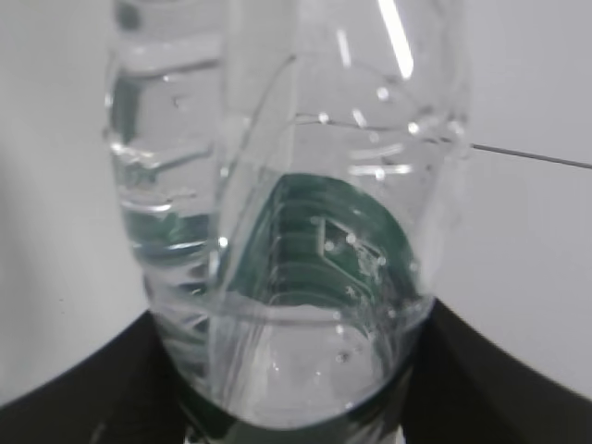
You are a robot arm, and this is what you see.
need distance the surface at column 431, row 427 to the surface at column 63, row 315
A: 22.1 cm B: 5.1 cm C: 2.4 cm D: 10.6 cm

A

camera to the surface at column 431, row 427 distance pls
A: 5.9 cm B: 8.4 cm

B

Which is nearer in depth, the surface at column 63, row 315 or the surface at column 40, row 175?
A: the surface at column 63, row 315 B: the surface at column 40, row 175

B

How far is the surface at column 1, row 309 from where the picture was taken?
A: 4.5 cm B: 9.3 cm C: 39.2 cm D: 19.1 cm

D

